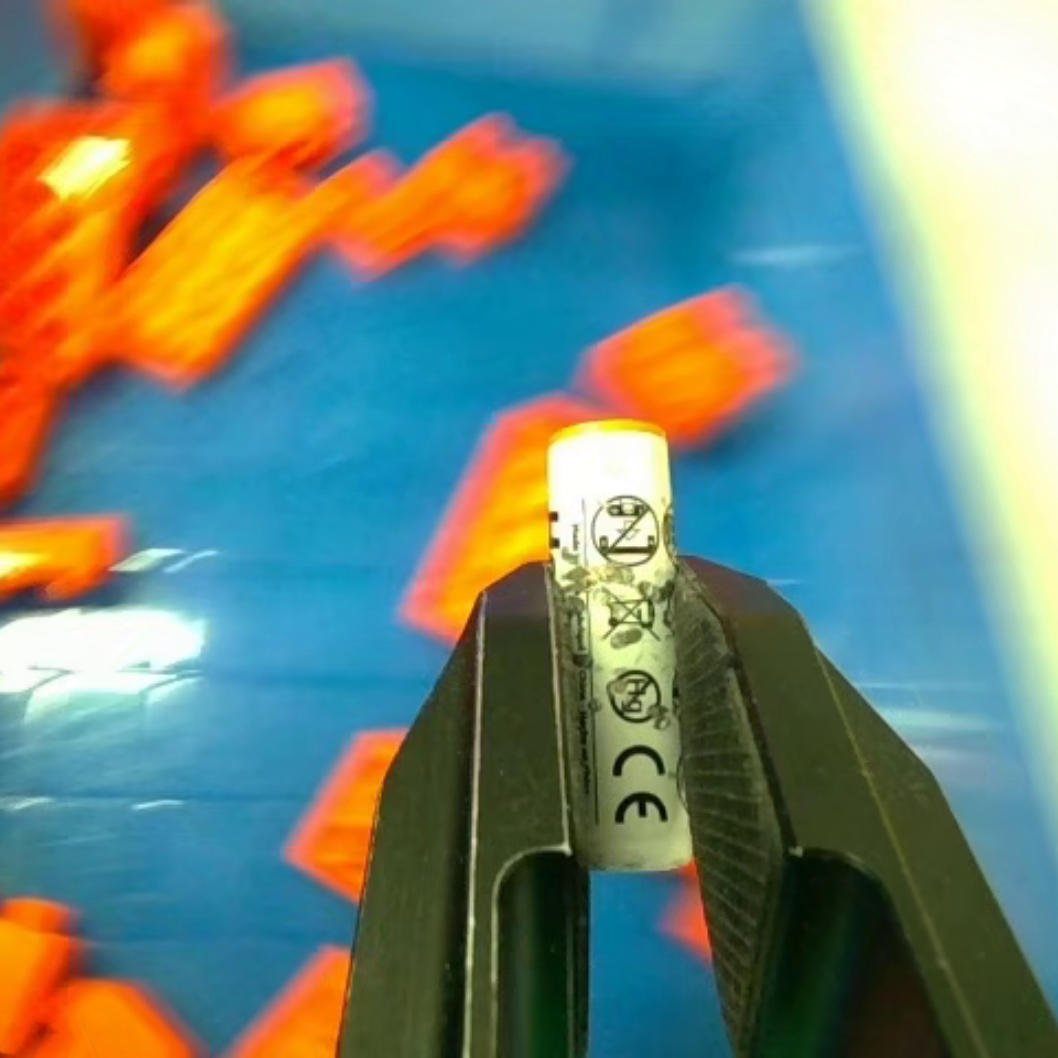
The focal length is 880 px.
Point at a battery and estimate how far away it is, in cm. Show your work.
Position in the image: (611, 483)
Endpoints: (606, 422), (629, 869)
Apparent span = √((629 - 606)² + (869 - 422)²) = 448 px
Physical span ≈ 4.6 cm
Distance = focal length × physical span / apparent span = 880 × 4.6 / 448 = 9.0 cm
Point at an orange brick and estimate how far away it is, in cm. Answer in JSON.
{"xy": [494, 530], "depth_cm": 20.9}
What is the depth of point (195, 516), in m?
0.202
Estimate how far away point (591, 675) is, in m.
0.087
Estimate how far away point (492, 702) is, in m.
0.070
